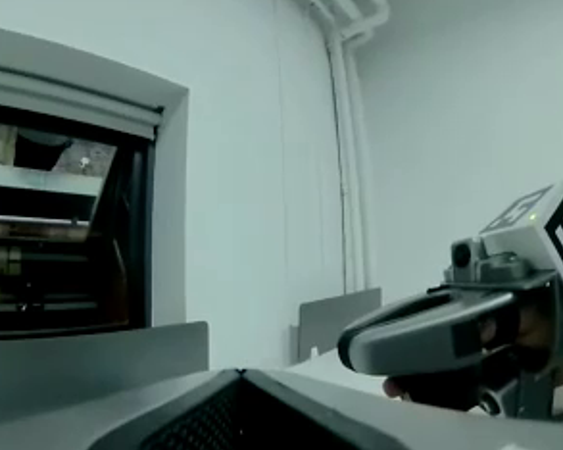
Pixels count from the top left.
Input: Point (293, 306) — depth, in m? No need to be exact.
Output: Maybe 1.28m.
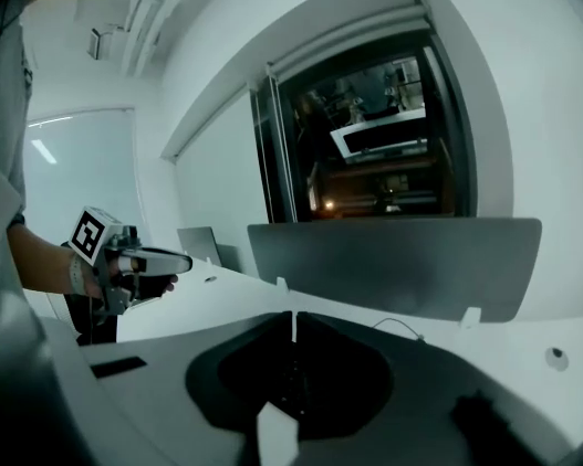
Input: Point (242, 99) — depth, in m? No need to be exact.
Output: Maybe 0.74m.
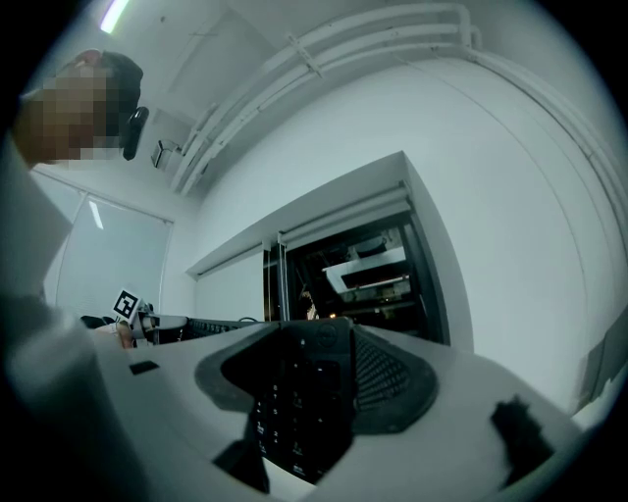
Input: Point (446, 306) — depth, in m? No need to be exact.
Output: Maybe 0.42m.
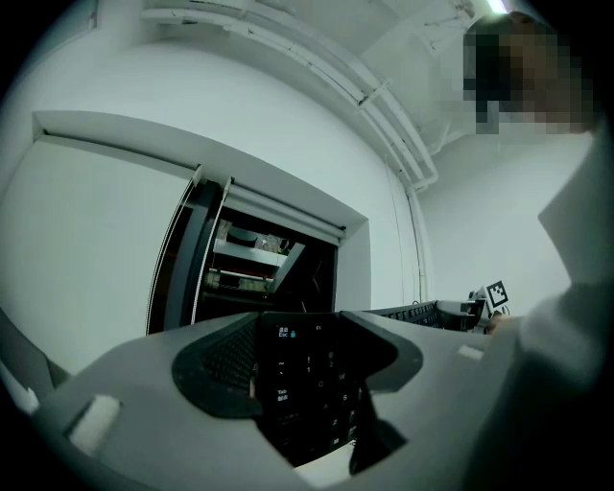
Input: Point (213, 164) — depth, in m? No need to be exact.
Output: Maybe 0.48m.
